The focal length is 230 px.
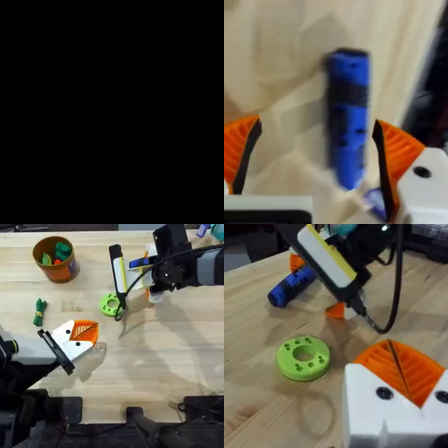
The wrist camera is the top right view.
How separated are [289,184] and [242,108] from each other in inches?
5.29

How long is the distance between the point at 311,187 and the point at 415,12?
0.924 ft

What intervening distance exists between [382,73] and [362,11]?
10.9 centimetres

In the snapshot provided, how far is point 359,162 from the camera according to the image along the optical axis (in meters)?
0.29

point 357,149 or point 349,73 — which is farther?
point 357,149

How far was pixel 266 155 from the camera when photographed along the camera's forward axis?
0.744 feet

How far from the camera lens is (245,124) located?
0.17 m

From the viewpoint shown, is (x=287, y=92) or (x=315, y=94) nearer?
(x=287, y=92)

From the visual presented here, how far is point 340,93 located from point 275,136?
3.06 inches

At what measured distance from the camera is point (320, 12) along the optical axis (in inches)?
7.83

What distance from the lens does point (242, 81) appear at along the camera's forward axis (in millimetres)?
171

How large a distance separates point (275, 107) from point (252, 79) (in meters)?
0.04

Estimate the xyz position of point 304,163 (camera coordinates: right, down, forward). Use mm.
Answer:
(-40, 65, 283)

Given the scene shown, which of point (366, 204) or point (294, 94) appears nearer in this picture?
point (294, 94)

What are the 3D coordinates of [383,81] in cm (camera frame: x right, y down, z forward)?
(6.8, -4.4, 34.2)

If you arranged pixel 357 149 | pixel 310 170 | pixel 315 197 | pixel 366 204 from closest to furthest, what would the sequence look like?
pixel 357 149
pixel 310 170
pixel 315 197
pixel 366 204

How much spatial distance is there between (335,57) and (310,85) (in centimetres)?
3.9

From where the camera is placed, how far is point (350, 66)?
0.692 ft

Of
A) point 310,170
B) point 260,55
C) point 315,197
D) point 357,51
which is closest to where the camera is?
point 260,55

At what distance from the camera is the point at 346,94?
0.23 m

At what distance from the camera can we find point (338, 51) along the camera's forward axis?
23.6 cm

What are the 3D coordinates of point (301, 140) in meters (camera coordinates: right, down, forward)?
(-0.040, 0.032, 0.257)

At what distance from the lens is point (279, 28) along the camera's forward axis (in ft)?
0.57
